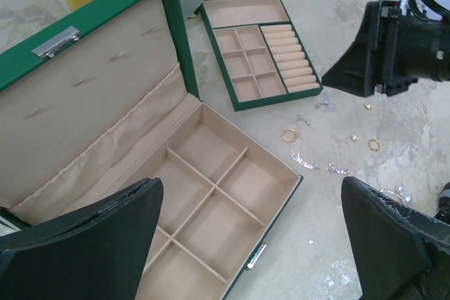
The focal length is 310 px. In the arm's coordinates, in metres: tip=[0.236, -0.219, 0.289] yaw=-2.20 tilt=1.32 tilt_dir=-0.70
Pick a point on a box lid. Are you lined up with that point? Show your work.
Box lid: pixel (43, 103)
Spot straight below the gripper: (206, 249)
Gap right in the image ≈ -0.144 m
Gap up in the image ≈ 0.081 m
Image right, in the arm's axes = (cos(yaw), sin(yaw)) = (cos(-2.20), sin(-2.20)) = (-0.589, -0.808)
Image up, in the arm's axes = (-sin(yaw), cos(yaw)) = (0.808, -0.589)
Move = gap right * image right + gap up * image up = -0.144 * (-0.589, -0.808) + 0.081 * (0.808, -0.589) = (0.150, 0.069) m
New position = tip + move = (0.236, -0.219) + (0.150, 0.069) = (0.386, -0.150) m
Length of the move = sqrt(0.150^2 + 0.069^2) = 0.165 m
Lined up (within 0.02 m)? 0.165 >= 0.02, so no
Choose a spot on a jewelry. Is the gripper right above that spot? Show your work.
Jewelry: pixel (289, 130)
Spot straight below the gripper: (206, 249)
Gap right in the image ≈ 0.116 m
Gap up in the image ≈ 0.184 m
Image right, in the arm's axes = (cos(yaw), sin(yaw)) = (cos(-2.20), sin(-2.20)) = (-0.589, -0.808)
Image up, in the arm's axes = (-sin(yaw), cos(yaw)) = (0.808, -0.589)
Move = gap right * image right + gap up * image up = 0.116 * (-0.589, -0.808) + 0.184 * (0.808, -0.589) = (0.080, -0.202) m
New position = tip + move = (0.236, -0.219) + (0.080, -0.202) = (0.316, -0.421) m
Length of the move = sqrt(0.080^2 + (-0.202)^2) = 0.217 m
Lined up (within 0.02 m)? 0.217 >= 0.02, so no
